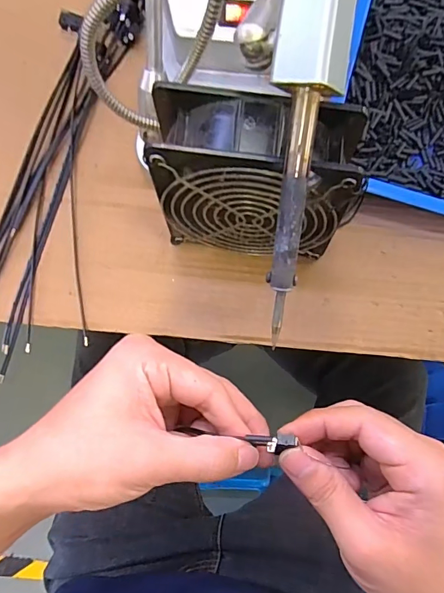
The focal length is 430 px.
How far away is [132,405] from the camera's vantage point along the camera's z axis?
0.211m

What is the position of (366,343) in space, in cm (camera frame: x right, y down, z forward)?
(11.4, 3.8, 33.3)

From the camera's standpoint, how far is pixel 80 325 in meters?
0.342

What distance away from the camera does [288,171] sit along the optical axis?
0.226 meters

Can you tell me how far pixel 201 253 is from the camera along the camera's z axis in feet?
1.179

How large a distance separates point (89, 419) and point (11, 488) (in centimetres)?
4.8

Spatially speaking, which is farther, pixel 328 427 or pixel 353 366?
pixel 353 366

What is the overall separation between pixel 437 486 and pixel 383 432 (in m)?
0.036

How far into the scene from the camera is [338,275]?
1.149 ft

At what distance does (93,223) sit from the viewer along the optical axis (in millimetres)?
369

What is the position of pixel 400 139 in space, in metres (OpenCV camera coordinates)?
(0.145, -0.123, 0.367)

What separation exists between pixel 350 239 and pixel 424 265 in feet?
0.213

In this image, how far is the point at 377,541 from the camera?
19.3 cm

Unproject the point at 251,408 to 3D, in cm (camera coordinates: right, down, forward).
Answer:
(1.8, 6.7, 24.8)

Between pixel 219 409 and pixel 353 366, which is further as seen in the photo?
pixel 353 366

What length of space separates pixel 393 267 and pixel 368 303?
0.122ft

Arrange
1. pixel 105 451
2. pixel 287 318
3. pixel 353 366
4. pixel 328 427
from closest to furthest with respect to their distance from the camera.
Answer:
pixel 105 451 < pixel 328 427 < pixel 287 318 < pixel 353 366

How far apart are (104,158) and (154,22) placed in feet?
0.384

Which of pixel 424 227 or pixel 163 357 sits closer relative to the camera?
pixel 163 357

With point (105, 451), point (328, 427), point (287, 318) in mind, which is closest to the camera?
point (105, 451)

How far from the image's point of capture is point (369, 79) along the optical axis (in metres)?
0.362

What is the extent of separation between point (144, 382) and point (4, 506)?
0.288ft

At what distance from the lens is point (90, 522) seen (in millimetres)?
448
